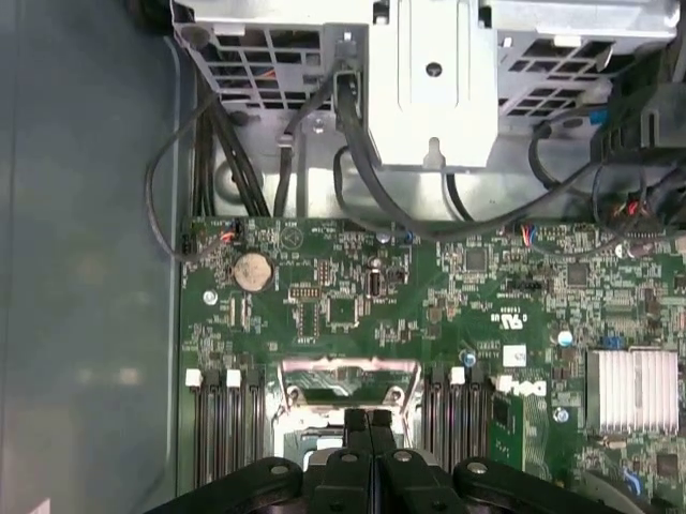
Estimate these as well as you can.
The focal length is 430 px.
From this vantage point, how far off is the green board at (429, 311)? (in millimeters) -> The green board at (429, 311) sits about 234 mm away.
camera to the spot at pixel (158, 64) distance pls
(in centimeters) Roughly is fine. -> 20 cm or so.
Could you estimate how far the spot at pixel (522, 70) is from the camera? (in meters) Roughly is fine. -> Depth: 0.19 m.
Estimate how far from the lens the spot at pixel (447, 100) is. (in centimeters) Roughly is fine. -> I'd estimate 16 cm.
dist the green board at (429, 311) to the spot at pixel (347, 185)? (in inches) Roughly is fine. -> About 3 in, straight-line.
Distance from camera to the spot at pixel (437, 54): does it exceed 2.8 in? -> Yes
